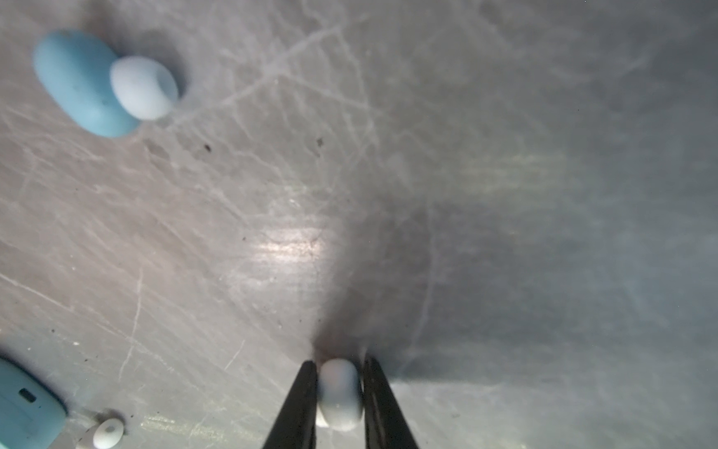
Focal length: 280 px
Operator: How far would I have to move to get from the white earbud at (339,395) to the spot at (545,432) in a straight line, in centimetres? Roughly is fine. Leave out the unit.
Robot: 7
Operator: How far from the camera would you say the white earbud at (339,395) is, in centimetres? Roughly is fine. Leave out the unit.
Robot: 9
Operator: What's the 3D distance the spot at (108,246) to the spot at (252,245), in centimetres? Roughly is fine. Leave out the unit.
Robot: 5
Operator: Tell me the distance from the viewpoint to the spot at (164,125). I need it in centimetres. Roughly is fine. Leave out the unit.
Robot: 7
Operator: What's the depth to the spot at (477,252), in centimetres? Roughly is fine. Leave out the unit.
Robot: 7
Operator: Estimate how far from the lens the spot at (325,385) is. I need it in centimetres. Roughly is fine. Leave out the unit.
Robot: 9
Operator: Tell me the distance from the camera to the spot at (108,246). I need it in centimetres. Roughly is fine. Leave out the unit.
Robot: 9
